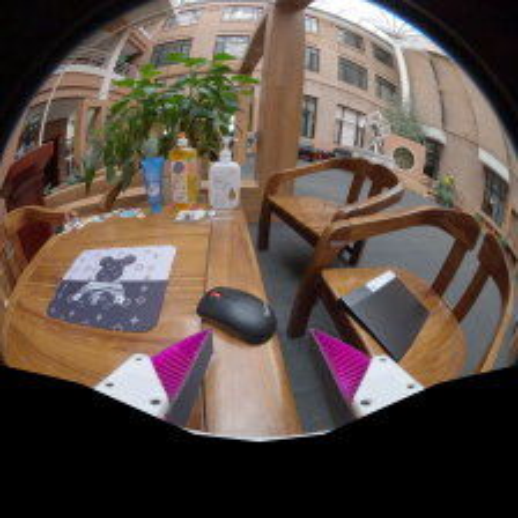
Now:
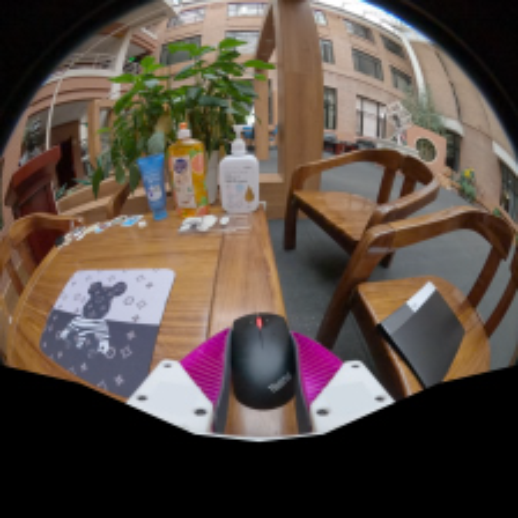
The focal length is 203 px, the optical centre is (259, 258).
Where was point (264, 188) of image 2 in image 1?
[243, 192]
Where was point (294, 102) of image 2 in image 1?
[274, 113]
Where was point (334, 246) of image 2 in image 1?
[304, 245]
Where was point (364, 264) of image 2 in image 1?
[326, 253]
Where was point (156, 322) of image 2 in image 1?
[165, 278]
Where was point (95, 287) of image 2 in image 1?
[106, 260]
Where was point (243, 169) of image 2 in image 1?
[229, 174]
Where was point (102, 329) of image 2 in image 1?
[117, 287]
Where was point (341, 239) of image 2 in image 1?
[309, 236]
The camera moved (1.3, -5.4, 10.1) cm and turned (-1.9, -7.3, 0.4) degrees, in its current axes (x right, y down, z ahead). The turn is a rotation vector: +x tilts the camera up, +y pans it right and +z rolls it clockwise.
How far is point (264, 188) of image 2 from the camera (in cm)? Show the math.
Match in image 1: (243, 192)
Lens distortion: small
With the camera's turn undone = (243, 192) rotated by (1.9, 7.3, -0.4) degrees = (268, 185)
Parallax in x = 268 - 264 = 4 px, too small to triangulate
Depth ≈ 150.8 cm
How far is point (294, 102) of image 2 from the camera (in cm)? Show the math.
Match in image 1: (274, 113)
Lens distortion: too large to triangulate
Depth ≈ 111.2 cm
